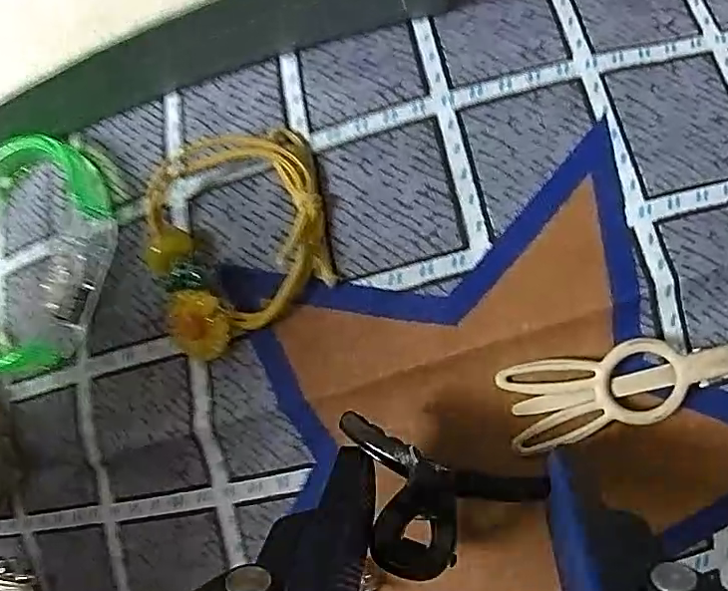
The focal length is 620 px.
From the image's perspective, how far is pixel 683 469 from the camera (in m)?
0.123

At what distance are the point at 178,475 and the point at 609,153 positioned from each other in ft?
0.461

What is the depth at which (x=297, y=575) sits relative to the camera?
0.076m

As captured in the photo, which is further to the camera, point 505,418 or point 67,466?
point 67,466

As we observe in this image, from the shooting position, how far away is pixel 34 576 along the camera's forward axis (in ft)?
0.539

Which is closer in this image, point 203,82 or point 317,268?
point 317,268

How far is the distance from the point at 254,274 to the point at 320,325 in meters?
0.023

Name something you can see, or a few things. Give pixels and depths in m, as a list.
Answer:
- black hair clip (414, 509): 0.122 m

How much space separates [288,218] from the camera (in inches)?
6.32

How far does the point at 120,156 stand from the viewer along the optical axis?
181 mm

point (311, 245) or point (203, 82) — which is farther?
point (203, 82)

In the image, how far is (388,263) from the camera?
15.1cm

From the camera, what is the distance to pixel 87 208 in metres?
0.174

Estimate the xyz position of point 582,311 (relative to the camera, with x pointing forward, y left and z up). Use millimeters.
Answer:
(136, -50, -4)

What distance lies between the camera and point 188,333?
0.512 ft

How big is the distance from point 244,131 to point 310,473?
0.096 m

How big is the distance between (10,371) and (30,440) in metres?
0.024

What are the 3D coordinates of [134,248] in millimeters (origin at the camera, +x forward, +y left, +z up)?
(173, 68, 14)
